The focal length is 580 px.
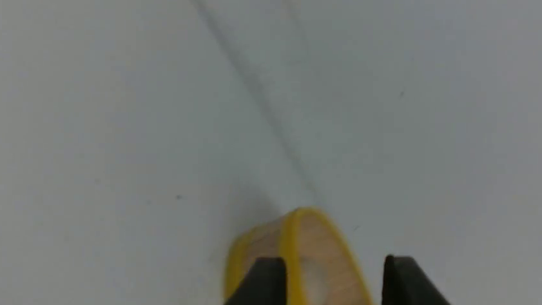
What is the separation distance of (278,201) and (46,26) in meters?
0.321

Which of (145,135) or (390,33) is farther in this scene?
(390,33)

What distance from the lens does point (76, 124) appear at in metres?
0.404

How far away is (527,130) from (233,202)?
0.478m

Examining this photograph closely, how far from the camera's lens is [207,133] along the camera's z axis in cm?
58.5

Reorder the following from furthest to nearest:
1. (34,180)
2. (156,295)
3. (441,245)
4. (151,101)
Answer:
(441,245)
(151,101)
(156,295)
(34,180)

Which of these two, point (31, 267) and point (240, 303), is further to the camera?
point (31, 267)

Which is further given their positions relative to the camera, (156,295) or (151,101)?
(151,101)

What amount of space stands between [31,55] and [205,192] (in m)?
0.183

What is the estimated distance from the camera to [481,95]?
790mm

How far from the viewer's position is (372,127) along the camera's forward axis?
82.4cm

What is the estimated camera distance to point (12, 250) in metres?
0.305

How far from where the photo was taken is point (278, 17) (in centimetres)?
77.0

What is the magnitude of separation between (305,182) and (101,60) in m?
0.380

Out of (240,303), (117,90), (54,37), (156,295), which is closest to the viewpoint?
(240,303)

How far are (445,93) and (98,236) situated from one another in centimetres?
56.6

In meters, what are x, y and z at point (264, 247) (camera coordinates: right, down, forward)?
(-0.005, 0.084, 0.512)

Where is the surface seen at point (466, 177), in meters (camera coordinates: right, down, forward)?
(0.289, 0.036, 0.844)

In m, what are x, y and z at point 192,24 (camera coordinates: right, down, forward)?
(-0.093, -0.153, 0.703)

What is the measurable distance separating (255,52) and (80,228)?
0.481m

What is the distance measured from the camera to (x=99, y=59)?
47.4cm

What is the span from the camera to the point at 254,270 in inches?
4.19

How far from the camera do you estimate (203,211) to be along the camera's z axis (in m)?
0.497
